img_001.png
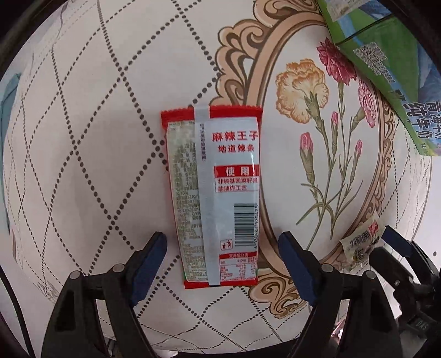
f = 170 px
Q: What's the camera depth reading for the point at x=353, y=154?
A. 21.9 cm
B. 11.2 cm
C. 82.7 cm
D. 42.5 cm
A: B.
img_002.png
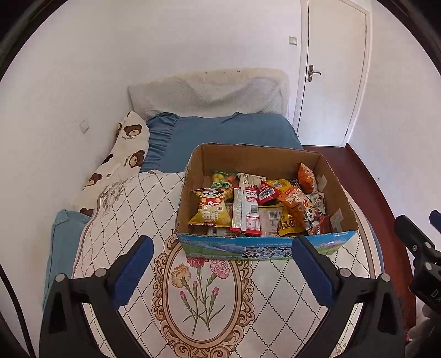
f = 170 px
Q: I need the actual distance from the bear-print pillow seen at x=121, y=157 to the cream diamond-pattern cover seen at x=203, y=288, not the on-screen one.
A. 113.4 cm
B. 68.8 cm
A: A.
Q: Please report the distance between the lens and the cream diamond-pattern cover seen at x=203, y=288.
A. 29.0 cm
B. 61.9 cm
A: A.
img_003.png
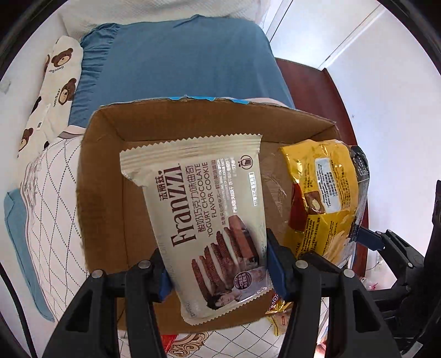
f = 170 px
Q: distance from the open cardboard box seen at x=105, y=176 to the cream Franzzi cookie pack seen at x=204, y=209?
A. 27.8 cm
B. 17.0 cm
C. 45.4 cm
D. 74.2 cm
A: B.
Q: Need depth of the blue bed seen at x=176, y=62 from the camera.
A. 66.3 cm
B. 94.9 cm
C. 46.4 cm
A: A.
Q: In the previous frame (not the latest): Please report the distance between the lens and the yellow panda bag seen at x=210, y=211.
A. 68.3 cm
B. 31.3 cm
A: B.
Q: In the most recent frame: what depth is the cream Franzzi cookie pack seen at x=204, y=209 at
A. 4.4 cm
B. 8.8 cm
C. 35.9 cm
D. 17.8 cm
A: B.
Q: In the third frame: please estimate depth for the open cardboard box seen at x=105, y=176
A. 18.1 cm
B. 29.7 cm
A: A.
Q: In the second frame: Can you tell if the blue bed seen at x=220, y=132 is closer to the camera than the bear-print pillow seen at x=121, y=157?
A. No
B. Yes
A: A.
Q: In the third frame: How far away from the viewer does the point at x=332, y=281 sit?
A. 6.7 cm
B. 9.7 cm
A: A.
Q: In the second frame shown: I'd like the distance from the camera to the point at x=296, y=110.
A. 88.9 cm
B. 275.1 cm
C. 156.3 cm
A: C.
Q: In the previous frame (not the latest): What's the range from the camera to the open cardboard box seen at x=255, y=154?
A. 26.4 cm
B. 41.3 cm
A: B.
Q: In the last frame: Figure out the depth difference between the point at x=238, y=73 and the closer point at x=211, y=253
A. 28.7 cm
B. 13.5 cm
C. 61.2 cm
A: C.
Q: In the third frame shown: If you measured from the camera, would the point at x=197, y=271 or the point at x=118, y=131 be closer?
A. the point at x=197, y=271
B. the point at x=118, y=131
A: A.
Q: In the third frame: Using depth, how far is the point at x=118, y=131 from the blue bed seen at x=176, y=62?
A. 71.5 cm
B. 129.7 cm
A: A.
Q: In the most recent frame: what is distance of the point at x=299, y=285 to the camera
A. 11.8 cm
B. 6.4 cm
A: B.
